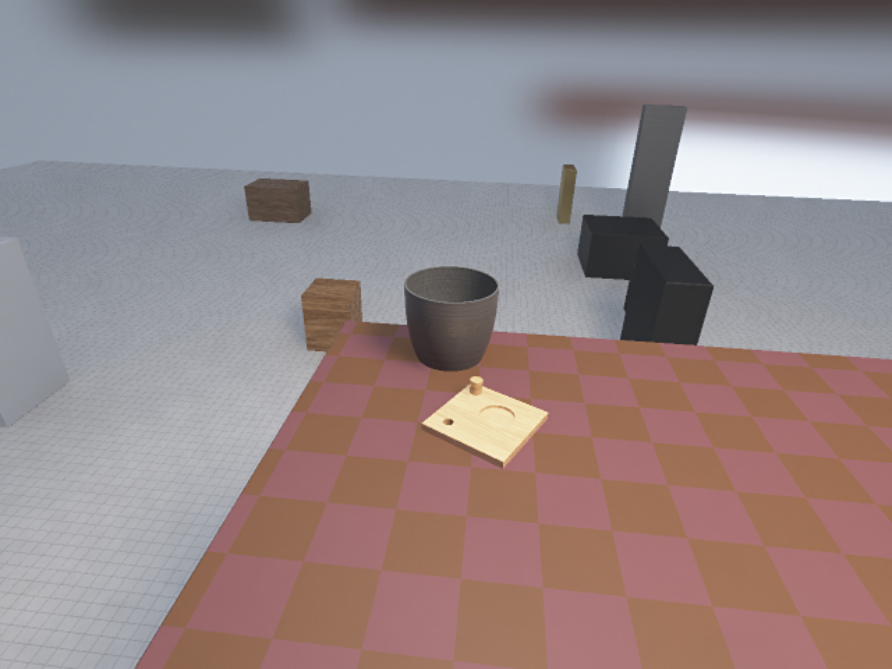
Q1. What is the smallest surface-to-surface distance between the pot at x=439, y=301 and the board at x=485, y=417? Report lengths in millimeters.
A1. 32

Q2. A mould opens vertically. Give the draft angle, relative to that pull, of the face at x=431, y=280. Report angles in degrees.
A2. 1

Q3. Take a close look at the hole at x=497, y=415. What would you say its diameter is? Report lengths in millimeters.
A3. 35

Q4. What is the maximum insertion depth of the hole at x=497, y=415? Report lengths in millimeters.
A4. 3

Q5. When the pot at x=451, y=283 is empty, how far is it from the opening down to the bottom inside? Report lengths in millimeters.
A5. 85

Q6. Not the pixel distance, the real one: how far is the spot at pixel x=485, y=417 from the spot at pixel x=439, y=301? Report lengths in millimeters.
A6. 128

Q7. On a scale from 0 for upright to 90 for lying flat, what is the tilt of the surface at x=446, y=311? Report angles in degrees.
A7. 1

